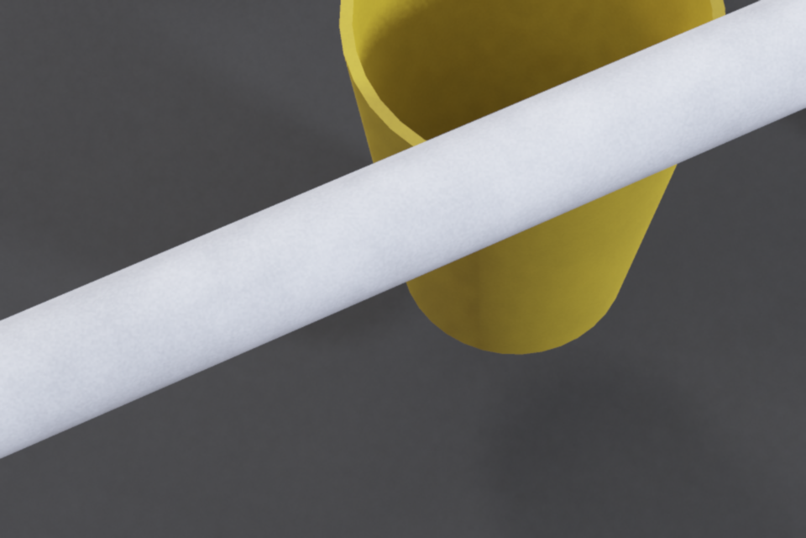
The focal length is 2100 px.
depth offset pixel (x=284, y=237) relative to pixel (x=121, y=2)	-259 millimeters
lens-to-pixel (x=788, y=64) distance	451 millimeters
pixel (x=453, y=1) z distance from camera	541 millimeters
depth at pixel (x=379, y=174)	437 millimeters
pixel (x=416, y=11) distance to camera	534 millimeters
